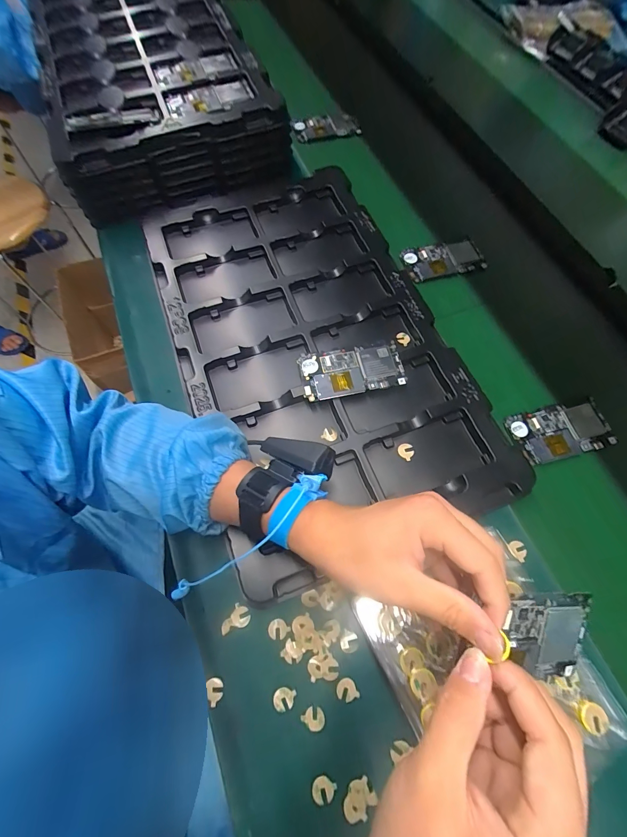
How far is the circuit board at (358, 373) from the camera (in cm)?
42.1
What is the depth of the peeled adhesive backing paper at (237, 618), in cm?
33.3
